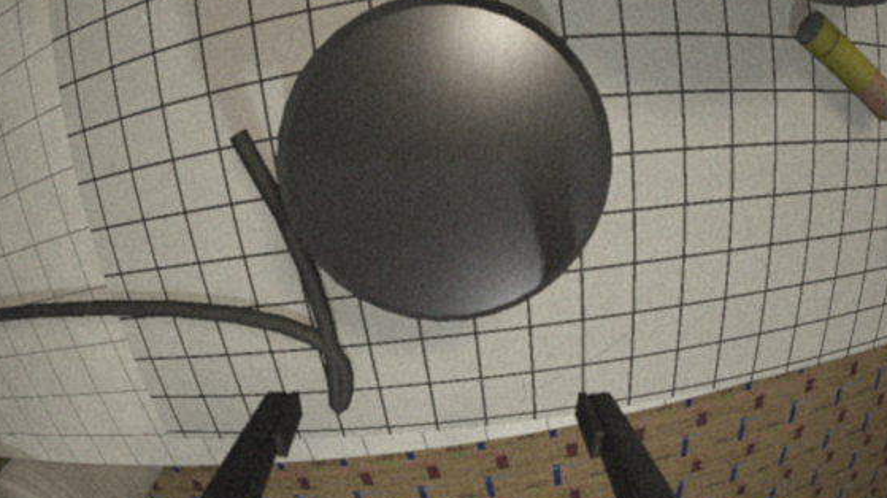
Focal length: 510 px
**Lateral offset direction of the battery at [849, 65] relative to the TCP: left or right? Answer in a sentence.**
Aligning the TCP with the battery at [849, 65] requires a shift to the right.

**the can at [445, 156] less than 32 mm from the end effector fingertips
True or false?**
False.

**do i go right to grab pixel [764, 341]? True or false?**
True.

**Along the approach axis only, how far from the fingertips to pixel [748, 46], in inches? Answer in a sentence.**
Projected onto the approach axis, the distance from the fingertips to pixel [748, 46] comes to 2.1 in.

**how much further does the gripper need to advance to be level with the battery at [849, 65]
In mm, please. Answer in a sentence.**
Measured along the approach axis, the fingertips are short of the battery at [849, 65] by 40 mm.

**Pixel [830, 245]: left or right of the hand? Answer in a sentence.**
From the hand's current position, pixel [830, 245] is to the right.

